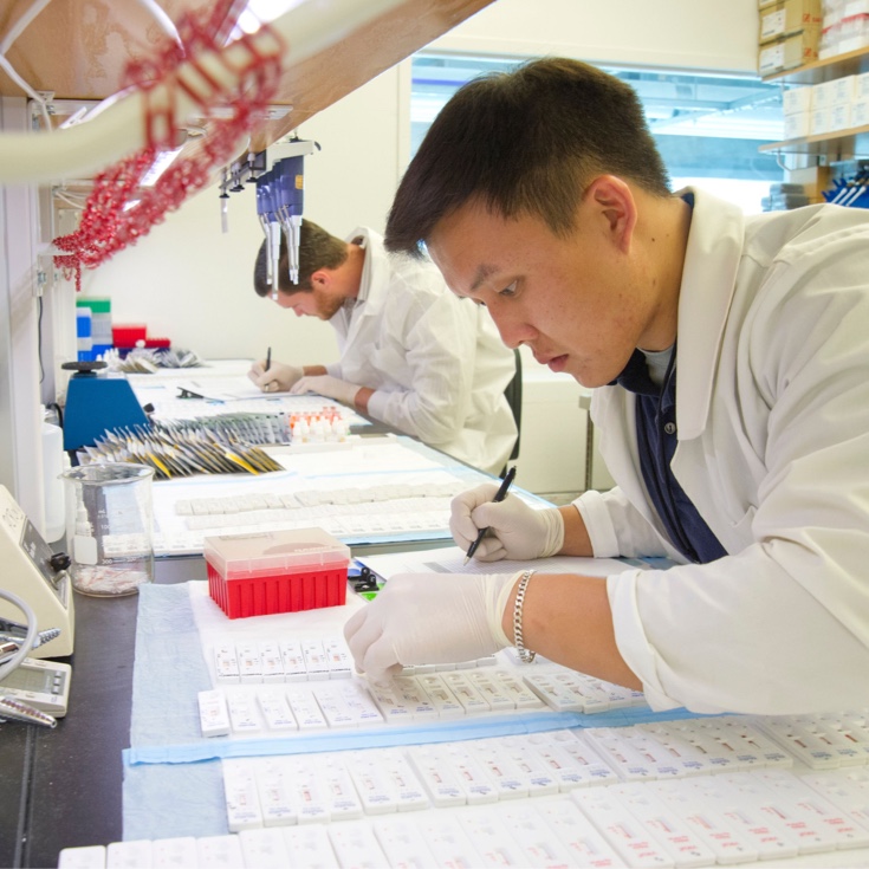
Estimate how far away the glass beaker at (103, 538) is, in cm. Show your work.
Edge pixels: (108, 462), (108, 596)
Physical span ~ 19.6 cm
Span in pixels = 596 - 462 = 134 px
Focal length ~ 950 px
Depth = focal length * physical span / span in pixels = 950 * 19.6 / 134 = 139.0 cm
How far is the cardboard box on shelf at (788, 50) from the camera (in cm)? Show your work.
Edge pixels: (757, 64), (818, 42)
Physical span ~ 30.9 cm
Span in pixels = sqrt((818 - 757)**2 + (64 - 42)**2) = 65 px
Depth = focal length * physical span / span in pixels = 950 * 30.9 / 65 = 451.6 cm
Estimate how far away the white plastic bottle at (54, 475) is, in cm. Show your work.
Edge pixels: (50, 411), (55, 542)
Physical span ~ 22.6 cm
Span in pixels = sqrt((55 - 50)**2 + (542 - 411)**2) = 131 px
Depth = focal length * physical span / span in pixels = 950 * 22.6 / 131 = 163.9 cm
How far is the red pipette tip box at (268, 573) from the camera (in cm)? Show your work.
Edge pixels: (206, 572), (350, 559)
Physical span ~ 19.9 cm
Span in pixels = sqrt((350 - 206)**2 + (572 - 559)**2) = 145 px
Depth = focal length * physical span / span in pixels = 950 * 19.9 / 145 = 130.4 cm
